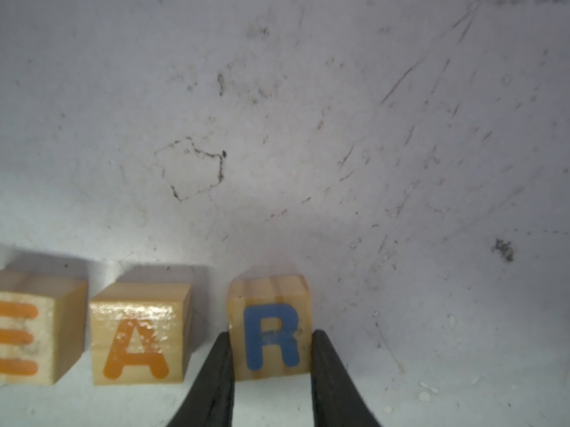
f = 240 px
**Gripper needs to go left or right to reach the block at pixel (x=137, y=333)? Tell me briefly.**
The block at pixel (x=137, y=333) is positioned to the gripper's left.

